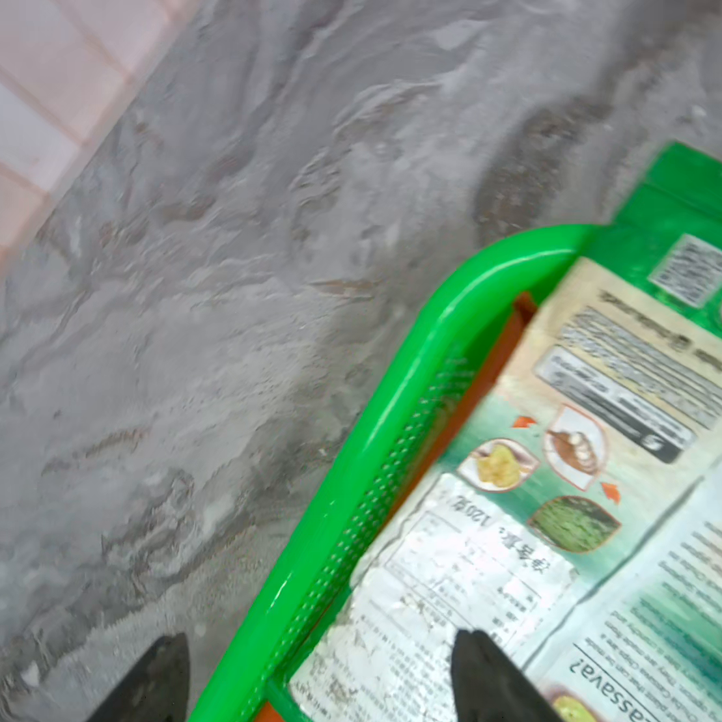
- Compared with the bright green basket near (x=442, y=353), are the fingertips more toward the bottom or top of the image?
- Bottom
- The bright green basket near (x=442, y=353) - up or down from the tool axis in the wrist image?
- Up
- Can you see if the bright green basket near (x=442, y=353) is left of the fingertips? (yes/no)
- No
